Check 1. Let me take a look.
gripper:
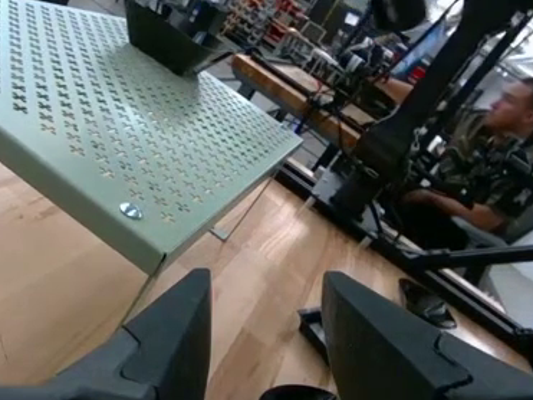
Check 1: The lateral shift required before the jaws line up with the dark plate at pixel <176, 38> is 6 cm left.
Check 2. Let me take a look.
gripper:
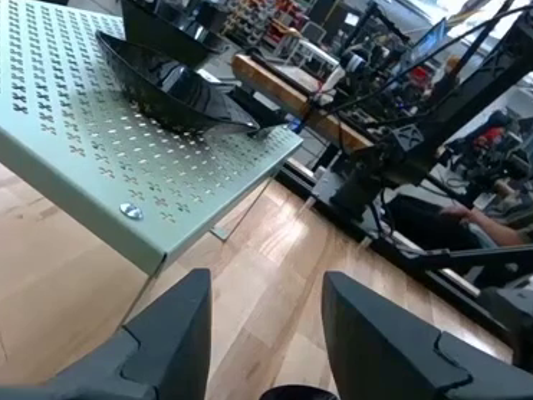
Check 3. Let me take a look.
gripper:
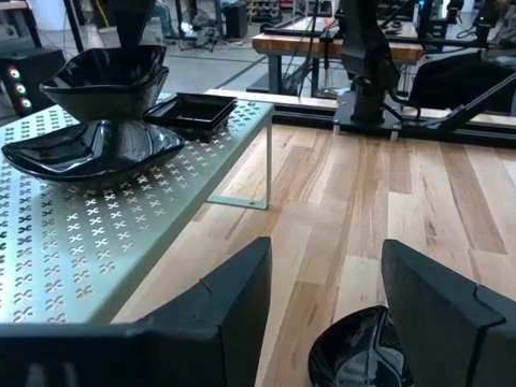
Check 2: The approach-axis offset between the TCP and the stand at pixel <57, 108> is 14 cm.
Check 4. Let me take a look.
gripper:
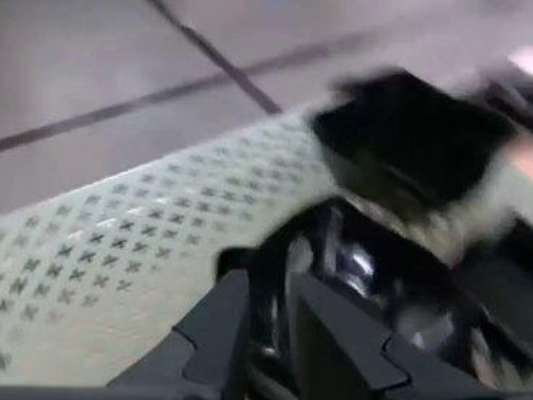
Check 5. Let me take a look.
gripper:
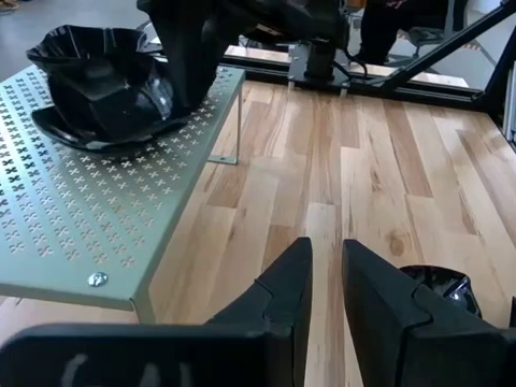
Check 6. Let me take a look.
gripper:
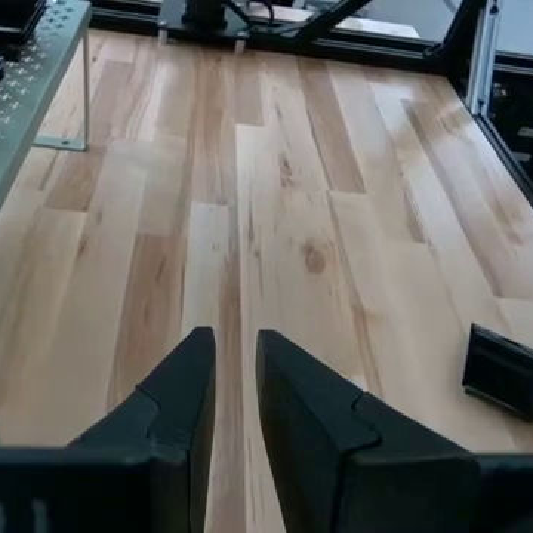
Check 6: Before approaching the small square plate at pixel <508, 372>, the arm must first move 21 cm right and 13 cm down.
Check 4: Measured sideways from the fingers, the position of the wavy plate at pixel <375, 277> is 5 cm right.
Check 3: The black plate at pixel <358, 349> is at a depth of 27 cm.
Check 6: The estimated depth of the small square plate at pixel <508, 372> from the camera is 35 cm.
